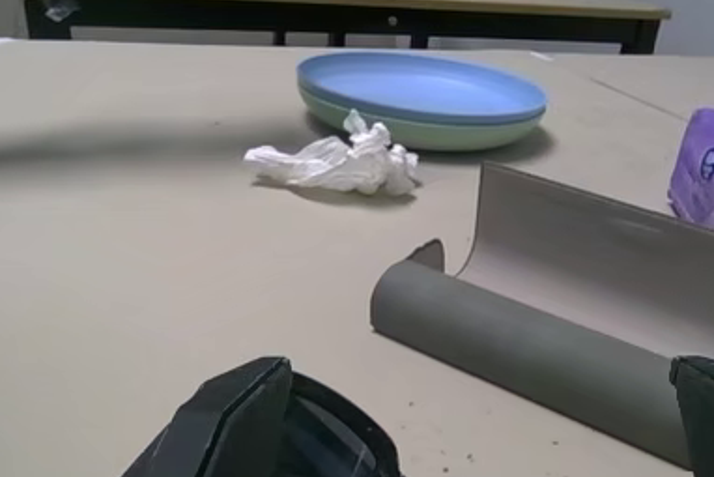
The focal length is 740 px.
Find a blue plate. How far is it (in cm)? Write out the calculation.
Pixel: (387, 83)
Opposite edges: (300, 65), (543, 111)
Size in pixels = √((543 - 300)² + (111 - 65)²) = 247 px
Actual size ≈ 18.3 cm
Distance from the camera = focal length · actual size / size in pixels = 740 · 18.3 / 247 = 54.8 cm
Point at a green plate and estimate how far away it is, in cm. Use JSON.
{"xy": [421, 135], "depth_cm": 48.4}
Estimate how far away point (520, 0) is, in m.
1.35
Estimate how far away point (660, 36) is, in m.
2.05
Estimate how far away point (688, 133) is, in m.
0.44
